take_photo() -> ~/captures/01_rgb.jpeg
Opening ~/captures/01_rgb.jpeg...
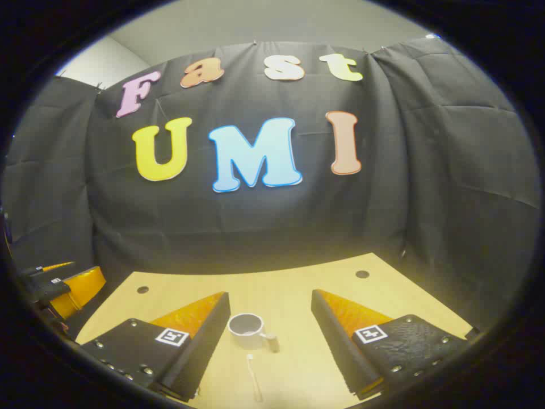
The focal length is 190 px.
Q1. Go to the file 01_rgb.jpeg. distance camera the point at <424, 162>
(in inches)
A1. 21.6 inches

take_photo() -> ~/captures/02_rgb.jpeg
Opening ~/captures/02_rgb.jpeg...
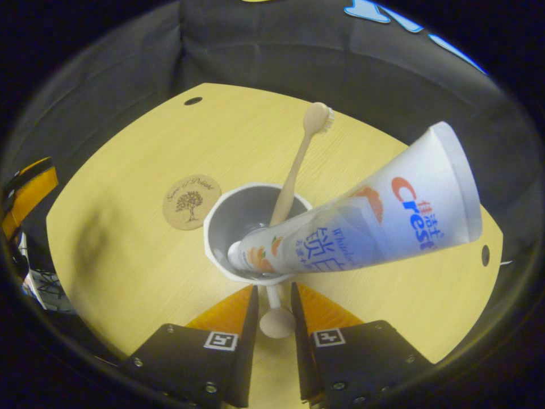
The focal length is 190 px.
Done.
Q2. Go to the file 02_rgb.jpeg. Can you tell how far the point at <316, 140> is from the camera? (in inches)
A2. 12.7 inches

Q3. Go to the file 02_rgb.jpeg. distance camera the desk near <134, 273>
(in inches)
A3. 7.7 inches

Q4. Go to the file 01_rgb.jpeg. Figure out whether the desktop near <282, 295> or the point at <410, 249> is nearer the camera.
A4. the desktop near <282, 295>

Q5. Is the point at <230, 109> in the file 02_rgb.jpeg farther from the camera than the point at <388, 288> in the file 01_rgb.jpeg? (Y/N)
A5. N

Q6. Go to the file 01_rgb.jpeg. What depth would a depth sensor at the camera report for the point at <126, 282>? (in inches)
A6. 20.6 inches

